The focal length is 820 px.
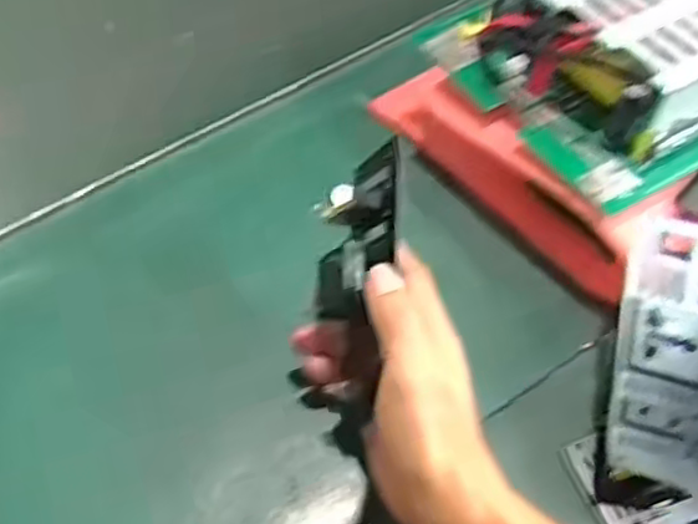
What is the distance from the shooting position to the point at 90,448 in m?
0.470

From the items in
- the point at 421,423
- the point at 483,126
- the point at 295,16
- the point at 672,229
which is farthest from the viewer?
the point at 295,16

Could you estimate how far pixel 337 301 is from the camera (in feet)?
1.405

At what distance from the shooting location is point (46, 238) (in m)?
0.494

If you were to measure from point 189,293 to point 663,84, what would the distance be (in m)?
0.289

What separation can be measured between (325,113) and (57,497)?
1.013ft

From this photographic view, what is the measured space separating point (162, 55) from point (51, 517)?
0.559m

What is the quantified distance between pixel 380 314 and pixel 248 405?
0.447 feet

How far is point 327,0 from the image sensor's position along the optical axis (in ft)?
2.625

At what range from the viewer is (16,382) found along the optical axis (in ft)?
1.537

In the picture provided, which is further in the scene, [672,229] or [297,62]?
[297,62]

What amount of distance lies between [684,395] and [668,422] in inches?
0.67

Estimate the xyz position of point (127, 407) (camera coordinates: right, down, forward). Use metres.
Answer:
(-0.133, 0.088, 0.479)

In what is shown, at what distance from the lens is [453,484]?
343mm

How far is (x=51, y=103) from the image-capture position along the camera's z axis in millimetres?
903

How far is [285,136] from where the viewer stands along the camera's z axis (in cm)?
54.0

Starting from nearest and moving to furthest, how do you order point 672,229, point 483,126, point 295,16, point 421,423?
point 421,423 → point 672,229 → point 483,126 → point 295,16

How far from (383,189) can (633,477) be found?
0.621 ft

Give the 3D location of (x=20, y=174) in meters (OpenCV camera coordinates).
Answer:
(-0.365, -0.094, 0.914)

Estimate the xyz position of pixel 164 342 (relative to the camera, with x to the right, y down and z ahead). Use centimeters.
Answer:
(-11.1, 5.0, 48.7)

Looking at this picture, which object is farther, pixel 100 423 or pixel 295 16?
pixel 295 16

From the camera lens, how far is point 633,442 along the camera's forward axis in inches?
15.55
